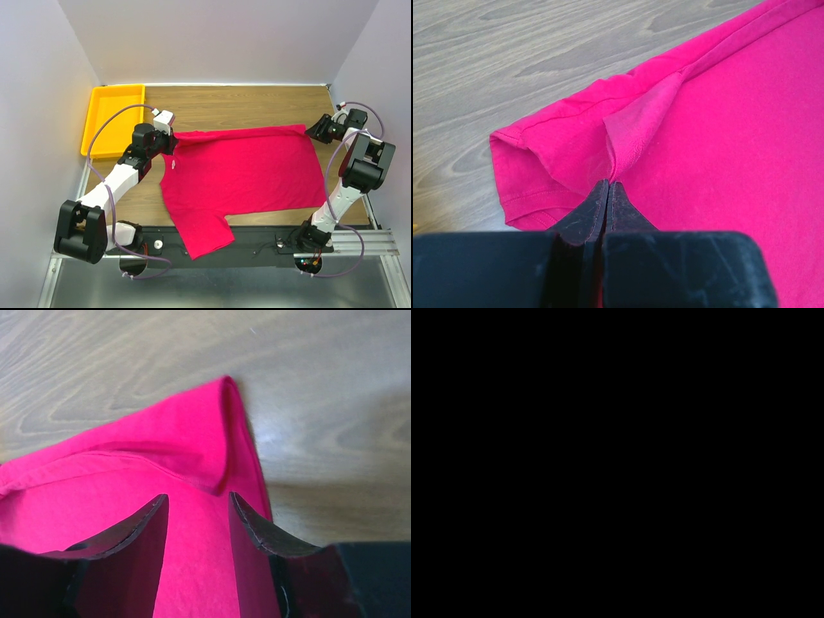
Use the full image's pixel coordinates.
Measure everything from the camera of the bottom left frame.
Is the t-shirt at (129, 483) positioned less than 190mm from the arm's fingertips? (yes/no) yes
